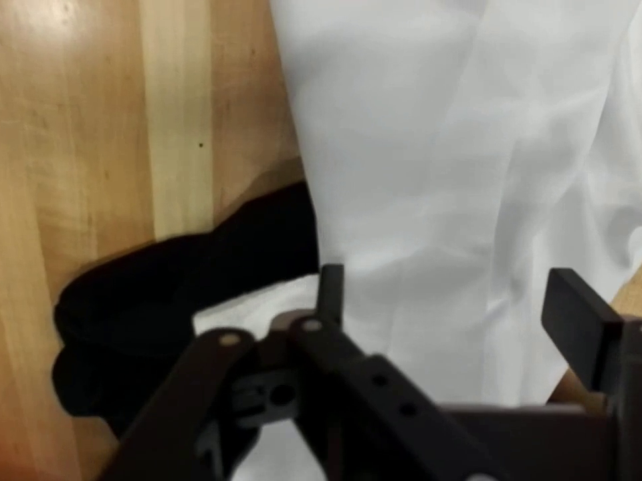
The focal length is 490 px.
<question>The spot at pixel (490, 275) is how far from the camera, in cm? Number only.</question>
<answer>20.0</answer>
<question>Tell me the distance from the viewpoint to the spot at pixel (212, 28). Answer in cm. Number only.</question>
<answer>19.3</answer>
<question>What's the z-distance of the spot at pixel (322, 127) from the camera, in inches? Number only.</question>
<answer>6.9</answer>
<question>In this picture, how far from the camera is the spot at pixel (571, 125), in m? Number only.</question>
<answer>0.184</answer>
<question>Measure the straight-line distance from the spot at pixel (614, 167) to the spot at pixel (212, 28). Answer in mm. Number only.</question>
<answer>169</answer>
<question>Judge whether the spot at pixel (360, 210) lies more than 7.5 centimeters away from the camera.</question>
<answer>yes</answer>
